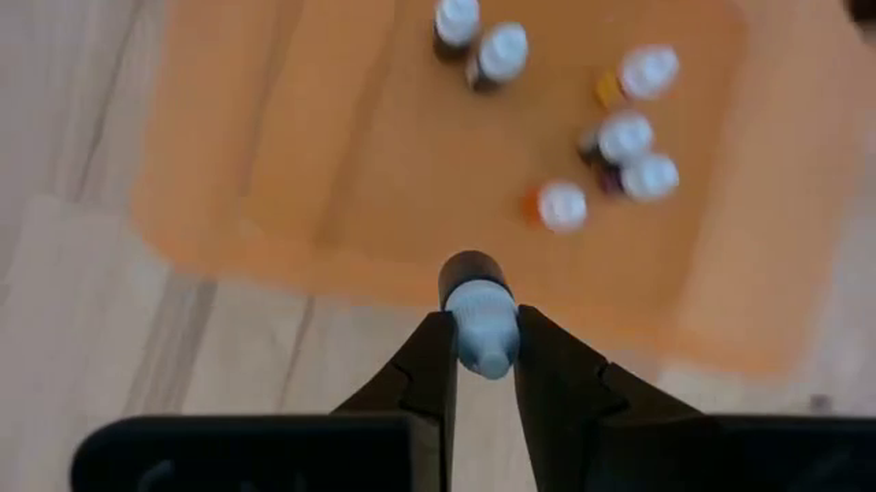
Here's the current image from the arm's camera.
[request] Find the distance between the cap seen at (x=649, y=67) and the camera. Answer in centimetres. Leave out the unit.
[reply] 18.1
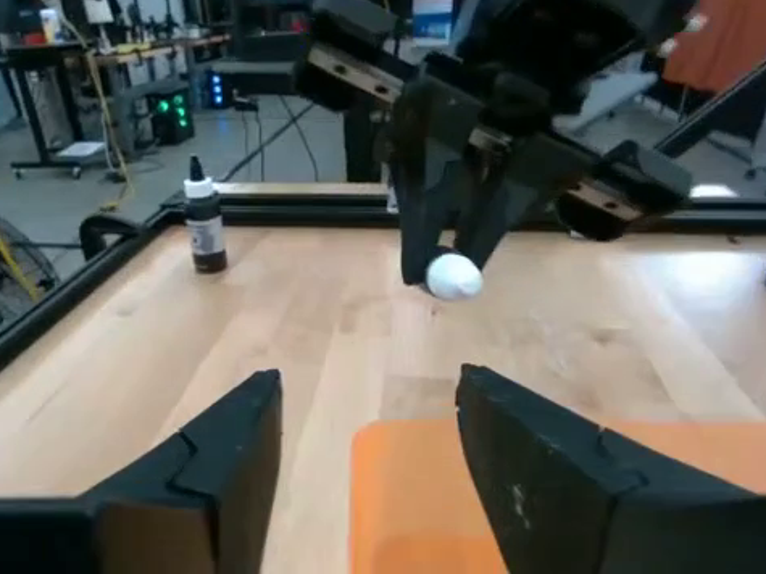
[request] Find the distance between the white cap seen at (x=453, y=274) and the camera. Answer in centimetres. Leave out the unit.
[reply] 18.3
